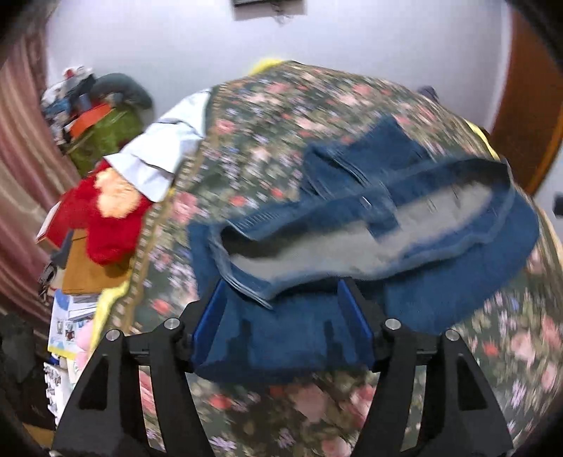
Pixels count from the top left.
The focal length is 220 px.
- Is the gap between the camera and the surface at (143, 233) smaller than 20 cm?
- Nope
- How far away from the viewer does the surface at (306, 127) sit?
- 46.2 cm
- Is the surface at (369, 136) or is the surface at (161, 280) the farther one from the camera?
- The surface at (369, 136)
- Is the surface at (171, 95) less than 200 cm out from the lens?
- Yep
- Give the depth of the surface at (408, 153) relative to the camera.
- 26.9 cm
- How far away does the surface at (352, 161) sit from the point where this was shot?
- 30.6 cm
